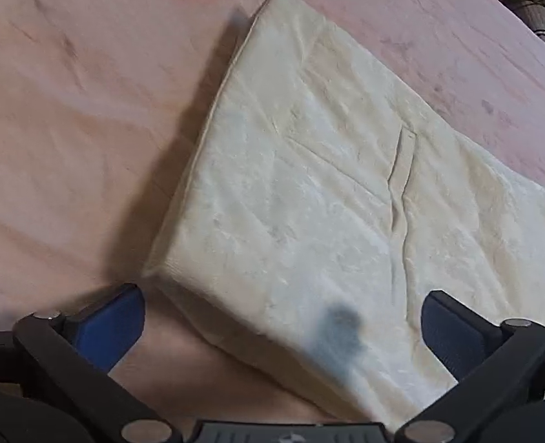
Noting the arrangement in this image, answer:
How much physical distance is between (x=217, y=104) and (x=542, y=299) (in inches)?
8.83

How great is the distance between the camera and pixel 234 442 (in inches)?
2.50

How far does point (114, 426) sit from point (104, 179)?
0.369 feet

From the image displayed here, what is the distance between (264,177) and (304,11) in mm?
126

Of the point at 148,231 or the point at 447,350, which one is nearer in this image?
the point at 447,350

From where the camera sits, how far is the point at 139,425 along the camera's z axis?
0.220 ft

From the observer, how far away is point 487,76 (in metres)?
0.45

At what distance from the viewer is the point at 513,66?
0.52m

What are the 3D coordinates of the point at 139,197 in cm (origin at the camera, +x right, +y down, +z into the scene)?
(-4.7, -0.8, 16.7)

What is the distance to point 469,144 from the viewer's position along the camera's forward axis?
291 mm

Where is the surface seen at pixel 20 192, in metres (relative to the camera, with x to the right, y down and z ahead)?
(-0.083, -0.008, 0.143)

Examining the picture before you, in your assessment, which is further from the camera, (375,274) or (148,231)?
(375,274)

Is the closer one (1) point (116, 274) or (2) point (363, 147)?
(1) point (116, 274)

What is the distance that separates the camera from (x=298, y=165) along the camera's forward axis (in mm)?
192

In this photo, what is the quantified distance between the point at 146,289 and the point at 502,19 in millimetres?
674

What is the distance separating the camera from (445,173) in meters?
0.26

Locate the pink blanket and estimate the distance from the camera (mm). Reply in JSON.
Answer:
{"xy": [6, 37], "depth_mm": 160}

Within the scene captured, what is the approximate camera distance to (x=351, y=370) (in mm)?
166
